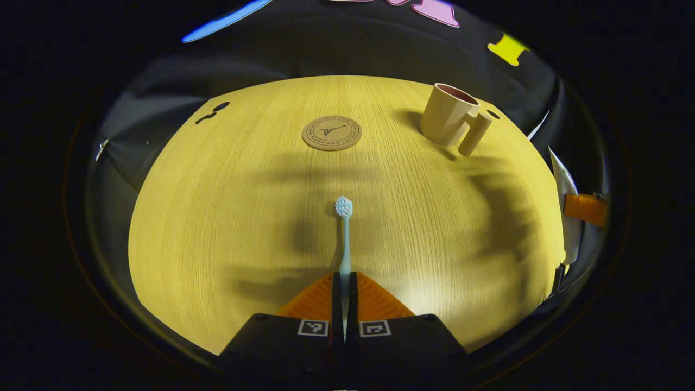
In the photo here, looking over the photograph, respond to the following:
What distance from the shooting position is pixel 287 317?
0.07 m

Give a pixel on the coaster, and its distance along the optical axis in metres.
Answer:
(332,132), 0.241 metres

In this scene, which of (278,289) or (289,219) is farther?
(289,219)

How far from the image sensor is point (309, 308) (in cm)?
8.3

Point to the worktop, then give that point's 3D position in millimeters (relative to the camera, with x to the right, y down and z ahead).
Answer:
(228, 218), at (-139, 25, 169)

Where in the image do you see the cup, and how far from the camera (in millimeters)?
(447, 115), 188 millimeters

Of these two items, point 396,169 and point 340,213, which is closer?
point 340,213

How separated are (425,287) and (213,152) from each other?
370mm

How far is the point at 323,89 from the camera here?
0.33 metres

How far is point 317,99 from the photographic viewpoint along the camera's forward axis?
299 mm

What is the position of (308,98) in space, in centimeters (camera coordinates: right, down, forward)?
(-8.0, -23.9, 30.1)

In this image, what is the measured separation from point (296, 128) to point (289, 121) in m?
0.03

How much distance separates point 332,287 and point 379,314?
44mm

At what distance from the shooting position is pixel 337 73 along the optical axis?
1.269ft

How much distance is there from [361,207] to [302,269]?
0.307 ft

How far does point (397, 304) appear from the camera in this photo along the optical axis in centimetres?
8.7

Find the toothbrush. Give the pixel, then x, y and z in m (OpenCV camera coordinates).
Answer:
[346, 255], at (0.000, 0.057, 0.147)

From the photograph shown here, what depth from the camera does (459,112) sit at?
172 mm

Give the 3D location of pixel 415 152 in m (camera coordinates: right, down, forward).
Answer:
(0.100, -0.077, 0.229)

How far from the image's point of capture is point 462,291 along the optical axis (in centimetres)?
13.4

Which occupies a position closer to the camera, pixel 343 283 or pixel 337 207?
pixel 343 283
